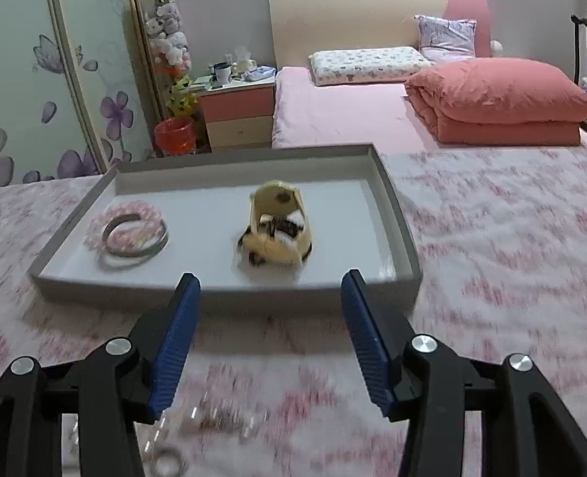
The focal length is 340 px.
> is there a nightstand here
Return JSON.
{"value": true}
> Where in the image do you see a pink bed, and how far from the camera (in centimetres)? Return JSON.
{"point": [354, 110], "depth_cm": 134.7}
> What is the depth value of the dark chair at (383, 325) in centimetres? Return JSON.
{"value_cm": null}
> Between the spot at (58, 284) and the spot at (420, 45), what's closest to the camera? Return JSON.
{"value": "spot at (58, 284)"}
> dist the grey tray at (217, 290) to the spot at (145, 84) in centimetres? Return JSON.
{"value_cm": 222.8}
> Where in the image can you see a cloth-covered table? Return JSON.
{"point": [548, 277]}
